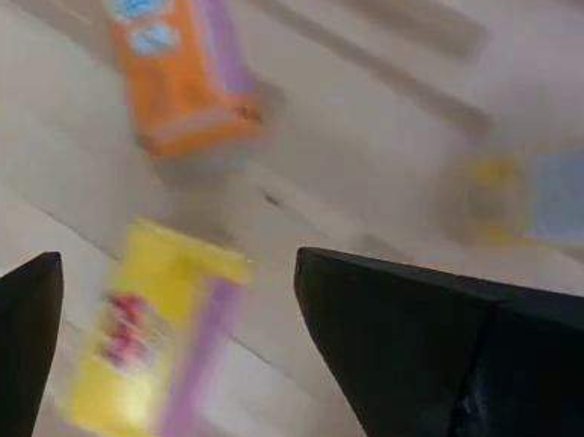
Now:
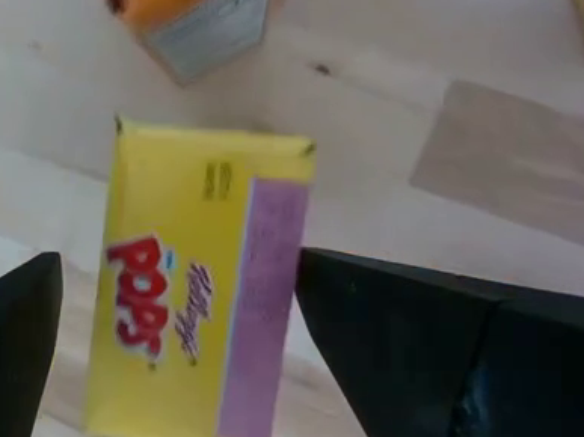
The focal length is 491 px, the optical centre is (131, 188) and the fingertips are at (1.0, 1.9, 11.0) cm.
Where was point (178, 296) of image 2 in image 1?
[154, 334]
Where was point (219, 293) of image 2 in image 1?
[174, 338]
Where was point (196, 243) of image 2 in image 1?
[167, 304]
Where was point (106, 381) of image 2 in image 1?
[95, 381]
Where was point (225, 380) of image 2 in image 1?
[167, 400]
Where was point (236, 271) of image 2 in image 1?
[187, 327]
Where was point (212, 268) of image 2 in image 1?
[173, 322]
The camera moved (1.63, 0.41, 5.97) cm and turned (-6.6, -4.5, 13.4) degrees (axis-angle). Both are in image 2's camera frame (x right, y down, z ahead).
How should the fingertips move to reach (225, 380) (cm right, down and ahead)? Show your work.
Match in image 1: (167, 400)
Lens distortion: small
Corrected for the turn = (167, 400) rotated by (6.6, 4.5, -13.4) degrees = (244, 321)
Disparity in y = 321 − 380 = -59 px
Pixels from centre = 321 − 188 = 133 px
Depth = (focal length × move down − pixels from centre × move ahead) ÷ disparity = (491 × 0.41 − 133 × 5.97) ÷ (-59) = (201.31 − 794.01) ÷ (-59) = -592.7 ÷ (-59) = 10.0 cm
Right of the camera = (x − centre x) × depth ÷ focal length = (225 − 131) × 10.0 ÷ 491 = 1.9 cm
Down from the camera = (y − centre y) × depth ÷ focal length = (380 − 188) × 10.0 ÷ 491 = 3.9 cm
From the fingertips = (right, down, depth) − fingertips = (1.9, 3.9, 10.0) − (1.0, 1.9, 11.0) = (0.9, 2.0, -1.0) cm
Between the fingers? maybe
